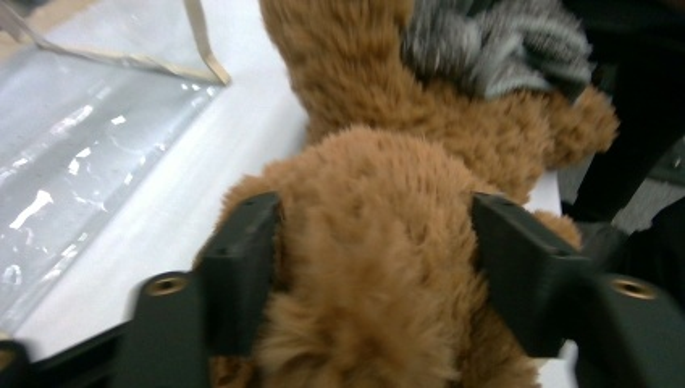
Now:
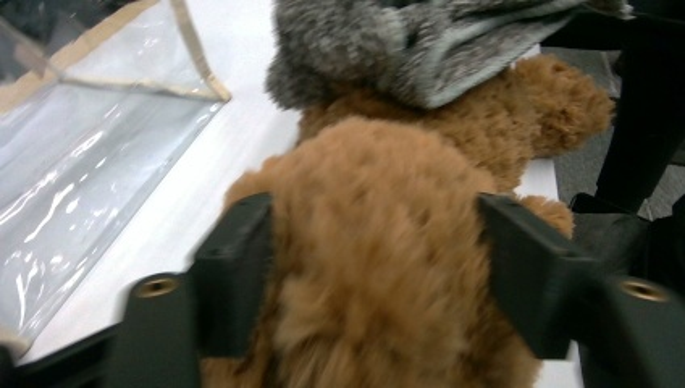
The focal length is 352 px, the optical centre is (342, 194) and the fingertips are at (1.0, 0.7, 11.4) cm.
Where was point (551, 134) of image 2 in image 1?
[559, 150]
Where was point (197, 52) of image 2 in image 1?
[200, 28]
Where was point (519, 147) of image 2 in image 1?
[530, 165]
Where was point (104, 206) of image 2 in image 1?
[91, 189]
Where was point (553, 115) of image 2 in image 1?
[565, 132]
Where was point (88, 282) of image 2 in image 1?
[75, 271]
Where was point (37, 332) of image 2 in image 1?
[19, 323]
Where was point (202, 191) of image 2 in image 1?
[201, 179]
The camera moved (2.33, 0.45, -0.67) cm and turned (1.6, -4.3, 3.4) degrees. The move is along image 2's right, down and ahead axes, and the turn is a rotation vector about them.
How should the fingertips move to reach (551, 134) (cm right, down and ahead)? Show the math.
Match in image 1: (559, 150)
Lens distortion: small
Without the rotation = (559, 150) rotated by (-1.6, 4.3, -3.4) degrees = (593, 144)
Parallax in x = 593 - 551 = 42 px
Pixels from centre = 593 - 342 = 251 px
Depth = (focal length × move right - pixels from centre × move ahead) / parallax = (352 × 2.33 - 251 × (-0.67)) / 42 = (820.16 - (-168.17)) / 42 = 988.33 / 42 = 23.5 cm
Right of the camera = (x - centre x) × depth / focal length = (551 - 342) × 23.5 / 352 = 14.0 cm
Down from the camera = (y - centre y) × depth / focal length = (134 - 194) × 23.5 / 352 = -4.0 cm
Offset = (right, down, depth) - fingertips = (14.0, -4.0, 23.5) - (1.0, 0.7, 11.4) = (13.0, -4.7, 12.1) cm
Between the fingers? no
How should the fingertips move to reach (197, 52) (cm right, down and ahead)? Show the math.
Match in image 1: (200, 28)
Lens distortion: small
Without the rotation = (200, 28) rotated by (-1.6, 4.3, -3.4) degrees = (223, 52)
Parallax in x = 223 - 197 = 26 px
Pixels from centre = 223 - 342 = -119 px
Depth = (focal length × move right - pixels from centre × move ahead) / parallax = (352 × 2.33 - (-119) × (-0.67)) / 26 = (820.16 - 79.73) / 26 = 740.43 / 26 = 28.5 cm
Right of the camera = (x - centre x) × depth / focal length = (197 - 342) × 28.5 / 352 = -11.7 cm
Down from the camera = (y - centre y) × depth / focal length = (52 - 194) × 28.5 / 352 = -11.5 cm
Offset = (right, down, depth) - fingertips = (-11.7, -11.5, 28.5) - (1.0, 0.7, 11.4) = (-12.7, -12.2, 17.1) cm
Between the fingers? no
